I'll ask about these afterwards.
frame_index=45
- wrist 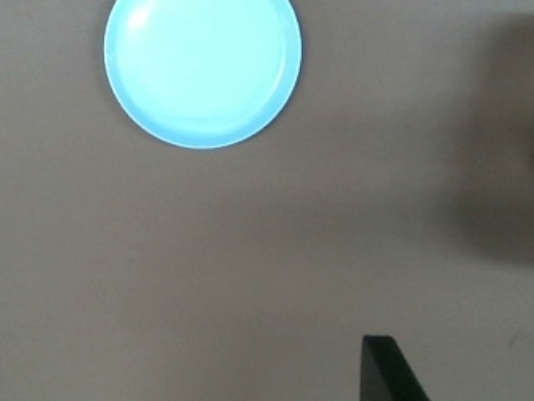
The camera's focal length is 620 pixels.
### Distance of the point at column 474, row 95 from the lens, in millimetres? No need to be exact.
about 632 millimeters

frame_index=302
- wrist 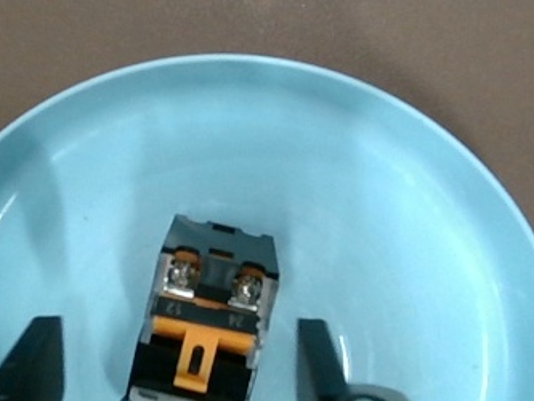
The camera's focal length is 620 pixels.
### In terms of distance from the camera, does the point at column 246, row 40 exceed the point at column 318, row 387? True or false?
true

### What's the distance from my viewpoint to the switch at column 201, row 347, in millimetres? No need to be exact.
about 154 millimeters

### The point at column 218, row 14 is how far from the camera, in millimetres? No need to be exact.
about 172 millimeters

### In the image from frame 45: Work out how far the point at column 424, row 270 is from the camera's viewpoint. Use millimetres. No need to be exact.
about 671 millimeters

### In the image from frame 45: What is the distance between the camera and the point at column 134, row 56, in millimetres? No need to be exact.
about 578 millimeters

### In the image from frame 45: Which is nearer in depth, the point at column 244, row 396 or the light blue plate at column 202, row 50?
the light blue plate at column 202, row 50

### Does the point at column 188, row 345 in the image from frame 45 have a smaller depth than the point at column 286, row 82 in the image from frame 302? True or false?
false

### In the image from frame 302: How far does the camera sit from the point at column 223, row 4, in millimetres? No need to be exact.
about 171 millimeters

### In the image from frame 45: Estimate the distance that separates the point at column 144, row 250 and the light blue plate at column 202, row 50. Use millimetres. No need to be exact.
about 210 millimeters

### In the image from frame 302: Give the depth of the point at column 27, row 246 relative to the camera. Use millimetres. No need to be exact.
about 178 millimeters

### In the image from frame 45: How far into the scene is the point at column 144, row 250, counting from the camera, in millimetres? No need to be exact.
about 632 millimeters

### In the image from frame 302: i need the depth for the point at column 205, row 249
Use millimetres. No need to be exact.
about 156 millimeters

